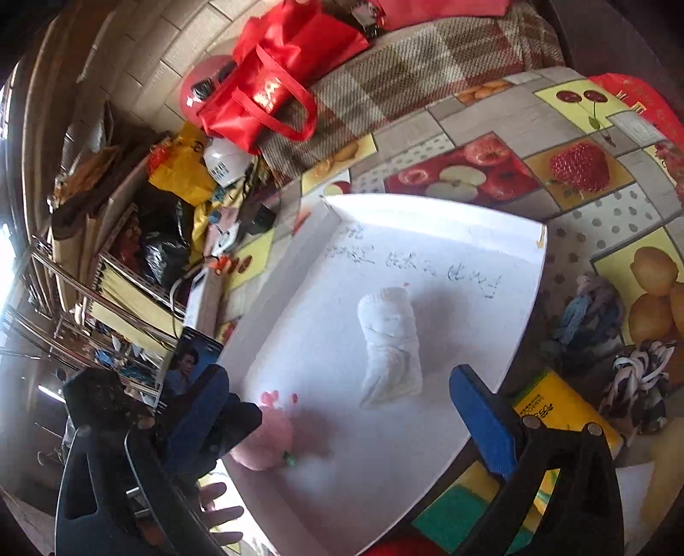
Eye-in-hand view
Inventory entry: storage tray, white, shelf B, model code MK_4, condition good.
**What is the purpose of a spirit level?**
A spirit level is used to check whether a surface is horizontal or vertical.

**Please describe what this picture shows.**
A gripper with two jaws is held over a shallow white tray containing a rolled white cloth item and a pink object, on a table covered with a fruit-patterned cloth in a cluttered room.

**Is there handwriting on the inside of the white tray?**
Yes, there is.

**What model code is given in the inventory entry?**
The model code given in the entry is MK_4.

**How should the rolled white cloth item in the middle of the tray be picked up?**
Close the gripper gently around its middle so that it stays rolled as it is lifted.

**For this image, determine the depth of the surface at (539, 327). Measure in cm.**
13.9 centimetres

